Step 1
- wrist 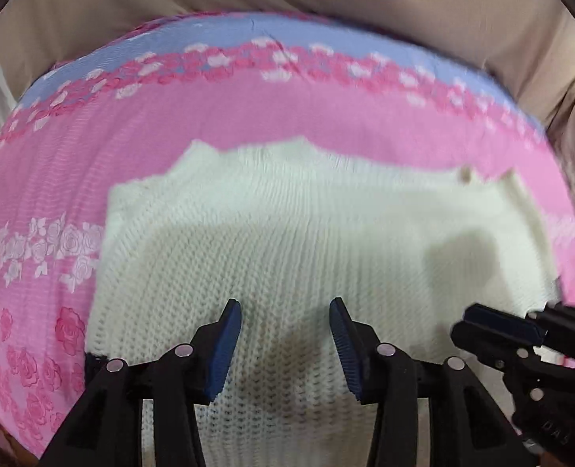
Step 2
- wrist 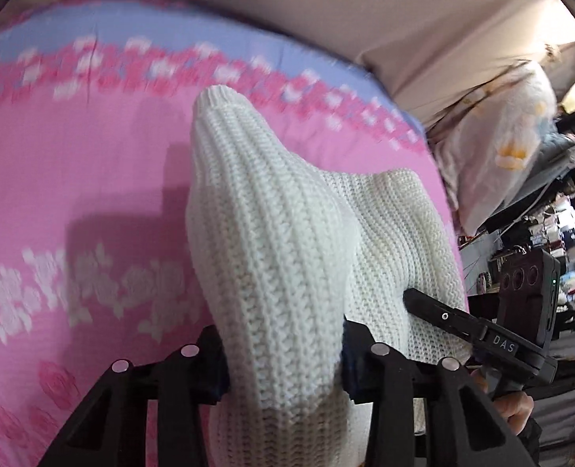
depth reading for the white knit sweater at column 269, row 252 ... 80 mm
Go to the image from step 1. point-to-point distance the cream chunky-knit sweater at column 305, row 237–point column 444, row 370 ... 107 mm
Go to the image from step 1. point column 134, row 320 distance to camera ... 109 mm
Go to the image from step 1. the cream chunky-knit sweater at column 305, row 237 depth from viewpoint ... 148 mm
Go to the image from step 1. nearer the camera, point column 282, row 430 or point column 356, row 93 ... point column 282, row 430
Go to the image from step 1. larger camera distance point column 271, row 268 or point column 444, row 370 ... point column 271, row 268
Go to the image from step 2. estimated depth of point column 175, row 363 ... 66 mm
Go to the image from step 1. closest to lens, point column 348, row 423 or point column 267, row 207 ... point column 348, row 423
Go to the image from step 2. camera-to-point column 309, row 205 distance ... 88 mm
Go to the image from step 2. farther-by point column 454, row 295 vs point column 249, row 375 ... 85 mm
